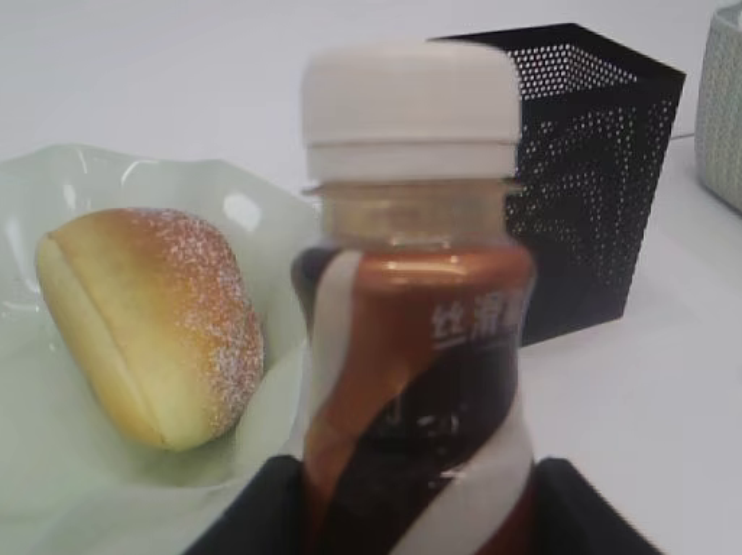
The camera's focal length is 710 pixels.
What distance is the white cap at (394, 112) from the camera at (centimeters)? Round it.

Close to 9 cm.

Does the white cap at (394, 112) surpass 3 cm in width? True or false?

False.

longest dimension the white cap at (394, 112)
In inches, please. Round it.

Best guess, 1 in.

